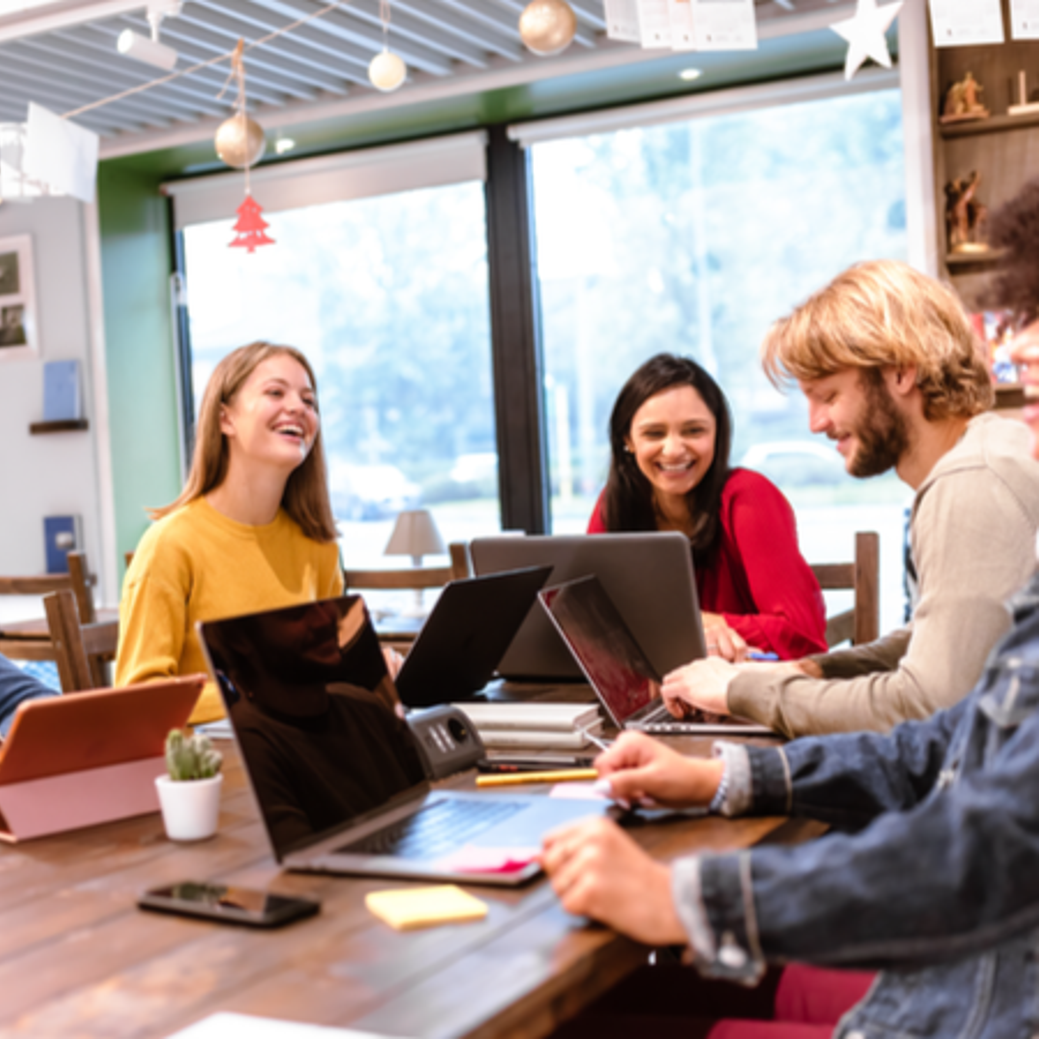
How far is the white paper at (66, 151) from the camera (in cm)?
382.0
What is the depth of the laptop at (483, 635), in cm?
206.2
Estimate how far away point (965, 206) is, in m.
4.188
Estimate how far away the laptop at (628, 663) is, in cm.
201.2
